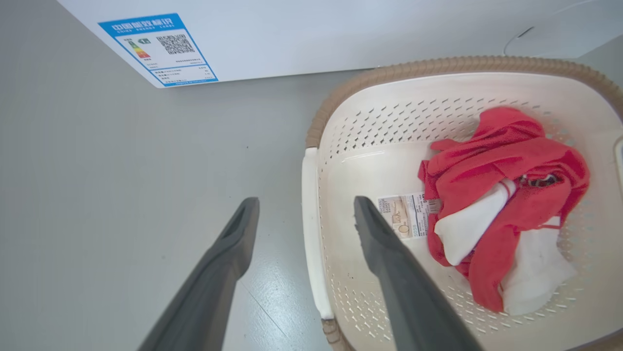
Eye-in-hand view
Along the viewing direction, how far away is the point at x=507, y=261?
Approx. 219 mm

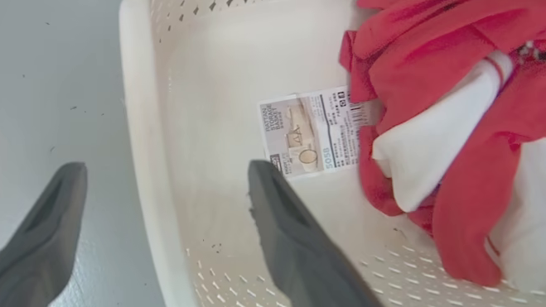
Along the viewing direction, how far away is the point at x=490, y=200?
Approx. 245 mm

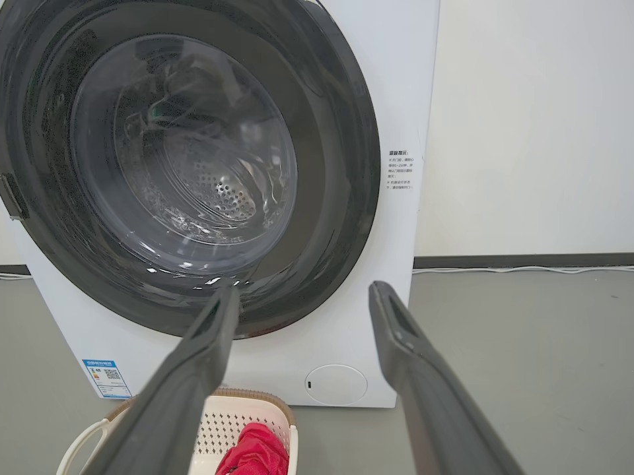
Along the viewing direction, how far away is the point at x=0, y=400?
Approx. 638 mm

